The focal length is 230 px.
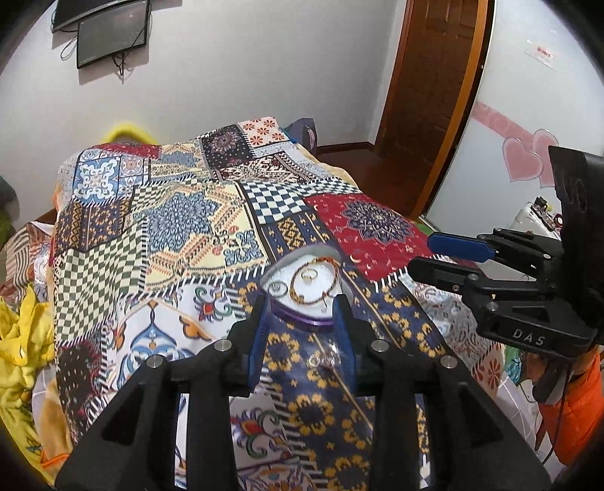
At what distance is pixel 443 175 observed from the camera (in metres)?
1.029

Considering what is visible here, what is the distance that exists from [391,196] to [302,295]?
1544 mm

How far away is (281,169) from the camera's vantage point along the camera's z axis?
0.592 m

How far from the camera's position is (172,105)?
3.180 ft

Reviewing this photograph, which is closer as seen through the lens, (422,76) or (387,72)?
(422,76)

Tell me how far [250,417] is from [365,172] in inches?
73.96

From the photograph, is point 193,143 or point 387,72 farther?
point 387,72

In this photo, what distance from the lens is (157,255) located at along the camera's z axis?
10.73 inches

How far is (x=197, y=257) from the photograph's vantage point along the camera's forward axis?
270 millimetres

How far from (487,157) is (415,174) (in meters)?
0.981

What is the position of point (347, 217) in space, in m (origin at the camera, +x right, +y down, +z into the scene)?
(0.069, -0.040, 0.350)

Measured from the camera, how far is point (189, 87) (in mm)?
953

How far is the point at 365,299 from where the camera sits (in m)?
0.253

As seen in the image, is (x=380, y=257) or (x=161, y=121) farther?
(x=161, y=121)

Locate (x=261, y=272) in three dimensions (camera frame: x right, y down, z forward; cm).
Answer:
(-5.2, 3.5, 28.1)

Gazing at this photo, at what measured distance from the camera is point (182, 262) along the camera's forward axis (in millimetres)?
256

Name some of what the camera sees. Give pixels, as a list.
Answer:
- beaded bracelet (321, 291)
- small ring (308, 276)
- silver ring (278, 287)

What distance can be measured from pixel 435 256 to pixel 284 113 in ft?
4.847
